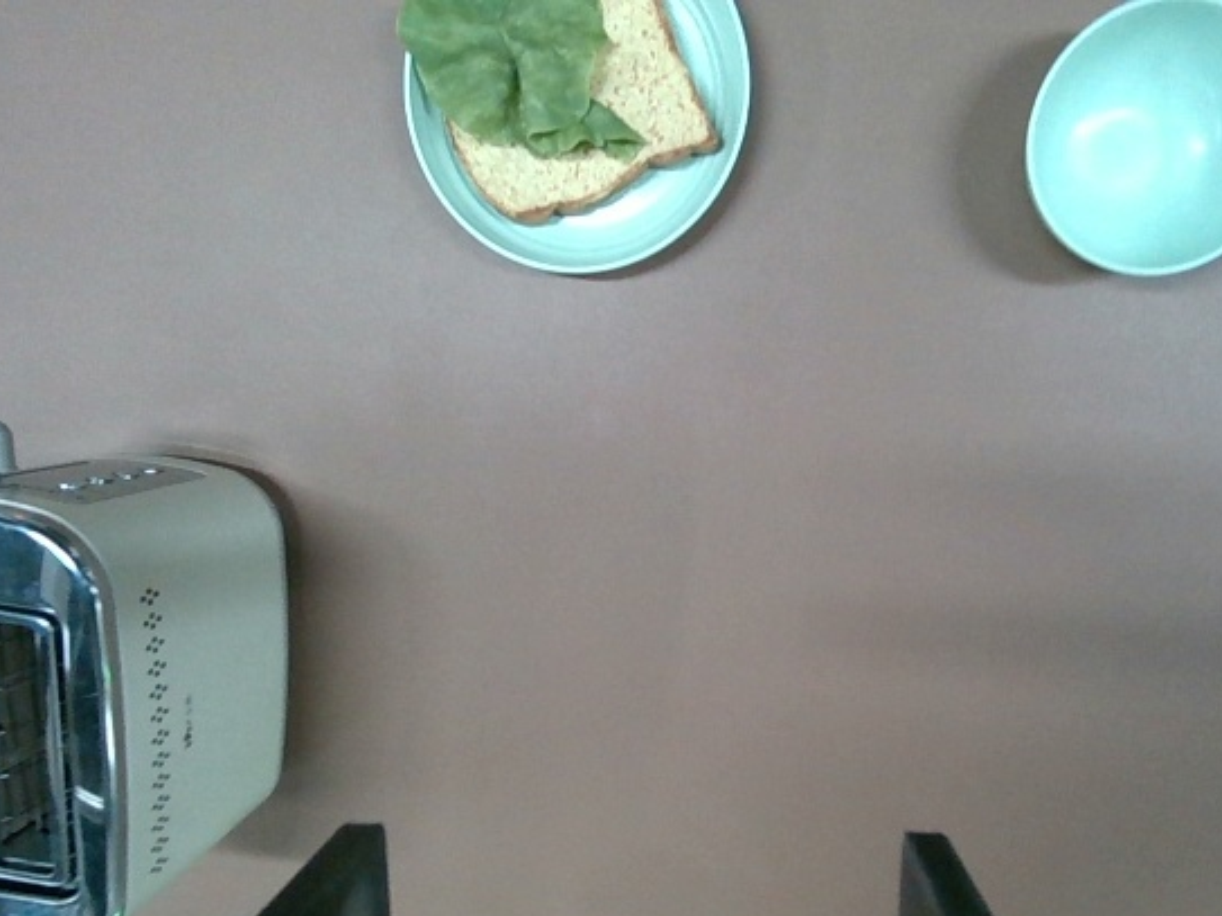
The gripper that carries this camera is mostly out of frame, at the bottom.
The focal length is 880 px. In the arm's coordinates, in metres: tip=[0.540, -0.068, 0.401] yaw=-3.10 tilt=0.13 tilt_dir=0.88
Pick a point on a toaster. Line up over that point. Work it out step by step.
Toaster: pixel (131, 579)
Where the gripper would land: (738, 532)
Offset right in the picture ≈ -0.305 m
Offset up in the picture ≈ 0.001 m
Picture right, in the arm's axes = (cos(yaw), sin(yaw)) = (cos(-3.10), sin(-3.10)) = (-0.999, -0.042)
Picture up, in the arm's axes = (-sin(yaw), cos(yaw)) = (0.042, -0.999)
Move = offset right × picture right + offset up × picture up = -0.305 × (-0.999, -0.042) + 0.001 × (0.042, -0.999) = (0.305, 0.012) m
Goal = tip + move = (0.540, -0.068) + (0.305, 0.012) = (0.845, -0.056) m
Length of the move = √(0.305² + 0.012²) = 0.305 m
Lined up before the move (within 0.02 m)? 0.305 ≥ 0.02, so no
